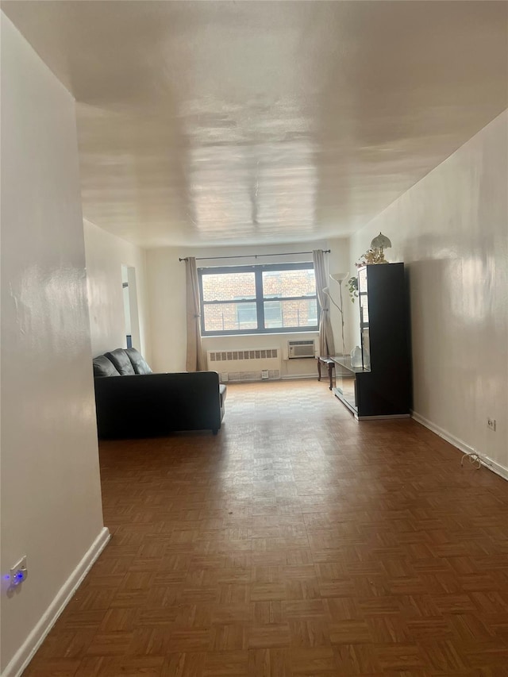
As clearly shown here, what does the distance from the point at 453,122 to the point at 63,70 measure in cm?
244

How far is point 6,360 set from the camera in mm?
1792

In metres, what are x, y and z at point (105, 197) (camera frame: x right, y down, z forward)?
(-1.41, -1.35, 4.93)

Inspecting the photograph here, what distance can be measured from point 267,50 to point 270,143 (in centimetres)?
128

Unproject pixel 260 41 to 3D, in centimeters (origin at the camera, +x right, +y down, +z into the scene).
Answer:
(3, -127, 222)

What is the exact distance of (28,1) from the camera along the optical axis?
1.86 meters

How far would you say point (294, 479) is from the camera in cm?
376

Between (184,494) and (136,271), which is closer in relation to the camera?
(184,494)

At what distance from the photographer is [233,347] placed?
9.19 m

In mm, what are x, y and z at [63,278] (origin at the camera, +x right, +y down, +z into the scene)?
(-883, -279, 2395)

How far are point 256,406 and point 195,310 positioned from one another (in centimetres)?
288

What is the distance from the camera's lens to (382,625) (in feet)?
6.58

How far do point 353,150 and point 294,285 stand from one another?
544 cm

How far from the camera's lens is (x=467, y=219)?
3961mm

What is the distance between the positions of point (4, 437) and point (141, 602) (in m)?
1.01

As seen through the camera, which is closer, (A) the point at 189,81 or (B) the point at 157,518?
(A) the point at 189,81

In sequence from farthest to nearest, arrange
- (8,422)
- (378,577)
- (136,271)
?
(136,271) > (378,577) > (8,422)

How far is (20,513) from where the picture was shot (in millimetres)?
1852

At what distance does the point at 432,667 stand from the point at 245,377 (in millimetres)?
7496

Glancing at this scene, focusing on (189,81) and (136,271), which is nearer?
(189,81)

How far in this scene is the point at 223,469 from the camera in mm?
4074

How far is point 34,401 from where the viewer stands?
2.01 meters

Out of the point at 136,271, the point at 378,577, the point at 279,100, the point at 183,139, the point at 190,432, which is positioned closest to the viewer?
the point at 378,577
